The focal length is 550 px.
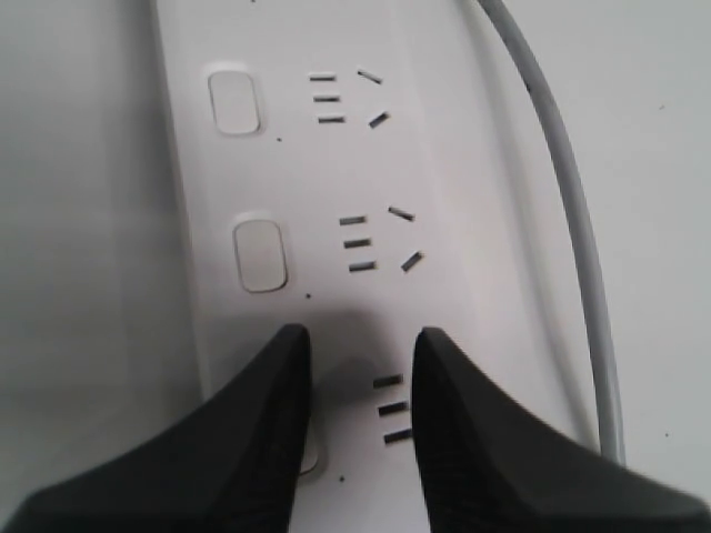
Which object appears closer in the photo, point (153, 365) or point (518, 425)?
point (518, 425)

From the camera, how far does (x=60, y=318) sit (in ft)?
0.45

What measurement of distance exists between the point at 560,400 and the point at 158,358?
0.399 ft

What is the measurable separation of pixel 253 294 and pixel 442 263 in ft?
0.16

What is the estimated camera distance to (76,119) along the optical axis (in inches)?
5.90

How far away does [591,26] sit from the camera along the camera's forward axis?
220mm

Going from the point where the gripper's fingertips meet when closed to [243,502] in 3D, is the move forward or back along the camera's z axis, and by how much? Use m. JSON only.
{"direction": "back", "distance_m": 0.062}

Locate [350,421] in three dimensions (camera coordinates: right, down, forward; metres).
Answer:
(-0.001, 0.041, 0.125)

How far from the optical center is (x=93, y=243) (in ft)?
0.47

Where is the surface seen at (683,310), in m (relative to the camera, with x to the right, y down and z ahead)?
(0.118, 0.024, 0.199)

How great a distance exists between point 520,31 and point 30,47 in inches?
6.39

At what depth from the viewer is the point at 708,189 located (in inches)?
8.53

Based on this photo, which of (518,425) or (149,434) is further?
(149,434)

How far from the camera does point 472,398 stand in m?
0.09

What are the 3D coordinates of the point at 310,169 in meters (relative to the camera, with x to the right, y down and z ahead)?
(-0.011, -0.018, 0.137)

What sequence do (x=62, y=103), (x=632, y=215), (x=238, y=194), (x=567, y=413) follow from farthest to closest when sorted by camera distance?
(x=632, y=215), (x=567, y=413), (x=62, y=103), (x=238, y=194)

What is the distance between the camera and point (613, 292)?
0.19 metres

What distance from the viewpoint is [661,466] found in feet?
0.59

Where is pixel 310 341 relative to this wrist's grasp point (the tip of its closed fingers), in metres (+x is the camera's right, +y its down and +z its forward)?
(-0.012, -0.011, 0.006)

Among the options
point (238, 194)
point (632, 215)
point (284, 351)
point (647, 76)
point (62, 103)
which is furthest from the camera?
point (647, 76)

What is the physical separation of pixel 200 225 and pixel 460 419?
75 mm

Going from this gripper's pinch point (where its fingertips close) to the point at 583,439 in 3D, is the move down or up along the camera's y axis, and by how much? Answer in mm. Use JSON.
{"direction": "down", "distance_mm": 28}

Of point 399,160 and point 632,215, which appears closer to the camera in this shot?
point 399,160

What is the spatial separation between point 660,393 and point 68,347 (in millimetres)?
183

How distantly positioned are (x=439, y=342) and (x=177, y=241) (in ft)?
0.26

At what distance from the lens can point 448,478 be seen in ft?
0.28

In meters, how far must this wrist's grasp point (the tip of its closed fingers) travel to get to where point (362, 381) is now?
0.008
